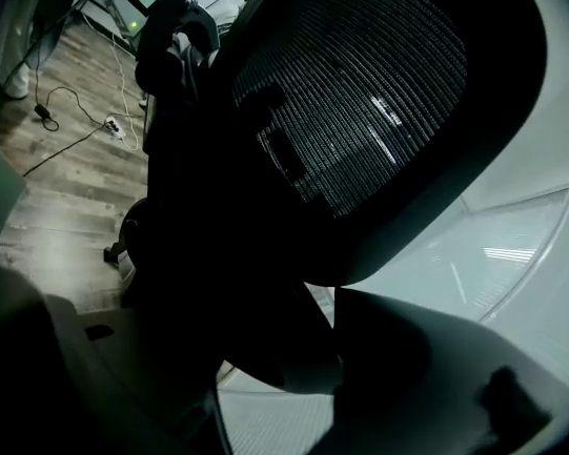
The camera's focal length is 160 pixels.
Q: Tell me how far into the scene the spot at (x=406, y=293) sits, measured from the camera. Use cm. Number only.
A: 82.0
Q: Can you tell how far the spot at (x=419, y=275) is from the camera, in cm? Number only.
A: 89.3
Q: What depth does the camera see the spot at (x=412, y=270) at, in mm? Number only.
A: 1004
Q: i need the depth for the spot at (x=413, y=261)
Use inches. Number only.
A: 44.0
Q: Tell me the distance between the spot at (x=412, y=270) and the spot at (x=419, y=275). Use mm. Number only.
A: 119
